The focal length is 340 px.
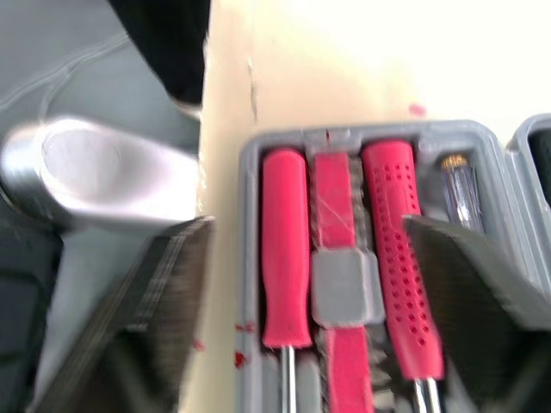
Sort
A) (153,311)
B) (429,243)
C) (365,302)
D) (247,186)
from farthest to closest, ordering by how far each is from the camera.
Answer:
(247,186) > (365,302) > (429,243) > (153,311)

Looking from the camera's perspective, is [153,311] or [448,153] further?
[448,153]

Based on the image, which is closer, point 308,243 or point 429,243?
point 429,243

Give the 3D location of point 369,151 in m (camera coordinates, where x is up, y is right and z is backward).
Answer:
(0.027, 0.044, -0.157)

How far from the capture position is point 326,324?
0.134 metres

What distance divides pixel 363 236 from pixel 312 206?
2.6 cm

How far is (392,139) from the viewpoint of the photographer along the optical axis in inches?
6.18

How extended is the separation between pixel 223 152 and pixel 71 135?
17.6 centimetres

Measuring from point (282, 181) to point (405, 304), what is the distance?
74 millimetres

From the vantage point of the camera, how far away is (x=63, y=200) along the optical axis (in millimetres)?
263

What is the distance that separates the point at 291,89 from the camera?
0.633 feet

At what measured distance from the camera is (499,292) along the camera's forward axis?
0.060m

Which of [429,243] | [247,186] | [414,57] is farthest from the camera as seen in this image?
[414,57]

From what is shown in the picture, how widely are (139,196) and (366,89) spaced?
220mm

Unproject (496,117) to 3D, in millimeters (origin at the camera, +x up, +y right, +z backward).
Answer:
(47, 113, -169)

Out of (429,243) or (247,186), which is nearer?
(429,243)

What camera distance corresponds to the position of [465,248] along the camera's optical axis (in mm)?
71

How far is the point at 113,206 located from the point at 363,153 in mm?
226

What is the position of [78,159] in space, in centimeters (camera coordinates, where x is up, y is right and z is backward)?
(4.2, -16.7, -27.9)

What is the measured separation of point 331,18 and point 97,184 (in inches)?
8.88

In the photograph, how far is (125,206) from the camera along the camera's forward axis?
11.63 inches

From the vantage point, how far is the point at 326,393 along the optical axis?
0.418ft

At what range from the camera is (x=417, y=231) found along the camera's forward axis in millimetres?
96
